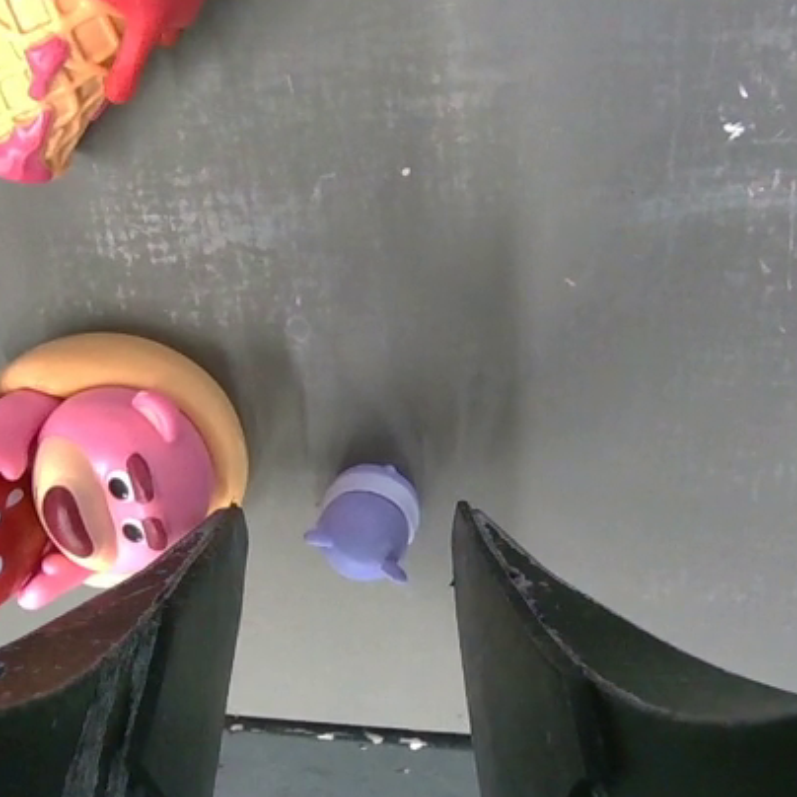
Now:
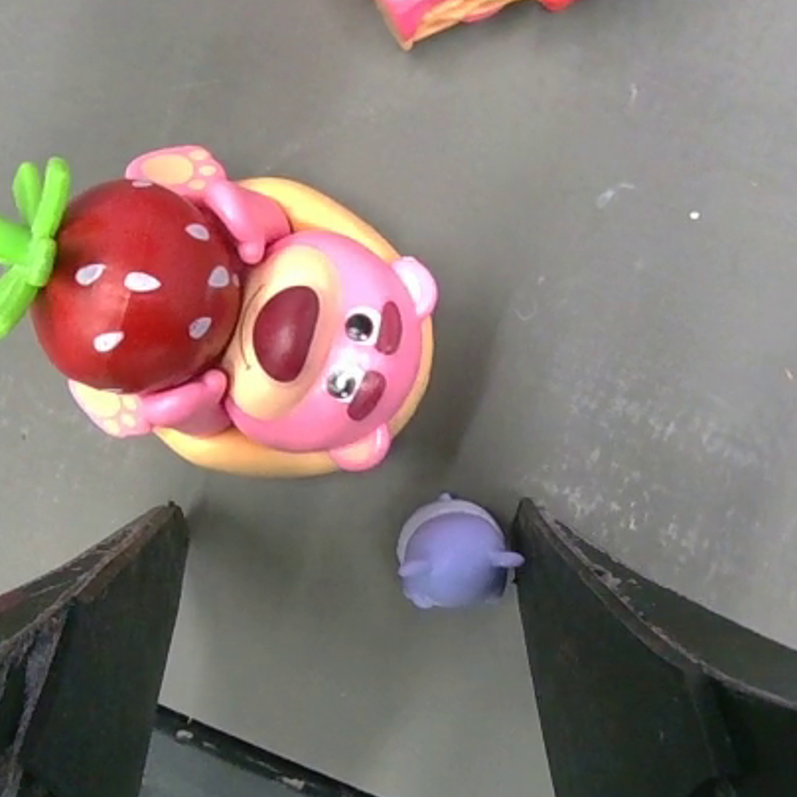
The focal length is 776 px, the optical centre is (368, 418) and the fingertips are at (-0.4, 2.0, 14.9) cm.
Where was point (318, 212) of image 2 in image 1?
[66, 374]
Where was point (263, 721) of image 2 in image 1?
[293, 698]
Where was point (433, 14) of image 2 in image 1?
[51, 150]
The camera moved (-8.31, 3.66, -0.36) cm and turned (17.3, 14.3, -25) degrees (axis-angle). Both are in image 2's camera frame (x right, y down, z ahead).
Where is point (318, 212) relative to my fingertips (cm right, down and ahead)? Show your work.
Same point in image 1: (66, 374)
Lens distortion: small
Without the rotation = (66, 374) rotated by (-17.3, -14.3, 25) degrees = (-180, 426)
Shift in x = -180 − 318 = -498 px
Pixels from centre = -180 − 368 = -548 px
Depth = (focal length × move right − pixels from centre × move ahead) ÷ shift = (776 × (-8.31) − (-548) × (-0.36)) ÷ (-498) = (-6448.56 − 197.28) ÷ (-498) = -6645.84 ÷ (-498) = 13.3 cm
Right of the camera = (x − centre x) × depth ÷ focal length = (318 − 368) × 13.3 ÷ 776 = -0.9 cm
Down from the camera = (y − centre y) × depth ÷ focal length = (212 − 418) × 13.3 ÷ 776 = -3.5 cm
From the fingertips = (right, down, depth) − fingertips = (-0.9, -3.5, 13.3) − (-0.4, 2.0, 14.9) = (-0.5, -5.5, -1.6) cm
If I closed now, would that point be between the fingertips? no
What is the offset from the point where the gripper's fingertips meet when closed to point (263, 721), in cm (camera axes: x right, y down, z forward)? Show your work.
Same point in image 1: (293, 698)
Lens distortion: small
Without the rotation = (293, 698) rotated by (-17.3, -14.3, 25) degrees = (-144, 911)
Shift in x = -144 − 263 = -407 px
Pixels from centre = -144 − 368 = -512 px
Depth = (focal length × move right − pixels from centre × move ahead) ÷ shift = (776 × (-8.31) − (-512) × (-0.36)) ÷ (-407) = (-6448.56 − 184.32) ÷ (-407) = -6632.88 ÷ (-407) = 16.3 cm
Right of the camera = (x − centre x) × depth ÷ focal length = (263 − 368) × 16.3 ÷ 776 = -2.2 cm
Down from the camera = (y − centre y) × depth ÷ focal length = (721 − 418) × 16.3 ÷ 776 = 6.4 cm
From the fingertips = (right, down, depth) − fingertips = (-2.2, 6.4, 16.3) − (-0.4, 2.0, 14.9) = (-1.8, 4.4, 1.4) cm
If I closed now, would that point be between the fingertips? no
